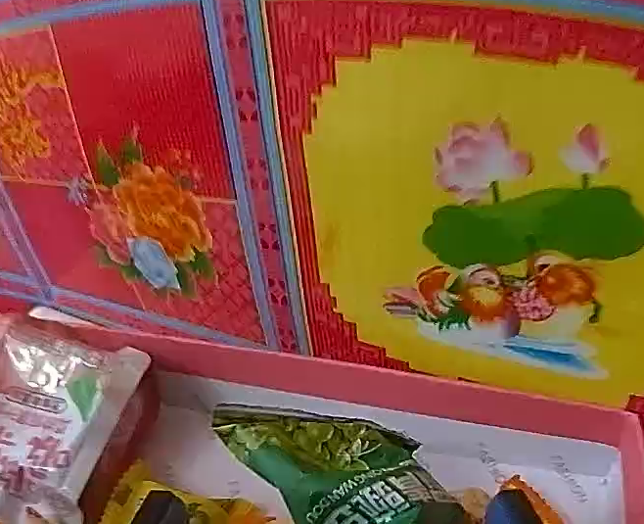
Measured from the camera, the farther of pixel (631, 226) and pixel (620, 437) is pixel (620, 437).
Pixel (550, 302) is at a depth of 141 mm.
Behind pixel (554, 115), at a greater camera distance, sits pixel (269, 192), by 49 mm.
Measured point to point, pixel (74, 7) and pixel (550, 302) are 153 mm apart.
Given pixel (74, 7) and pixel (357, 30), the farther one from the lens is pixel (74, 7).
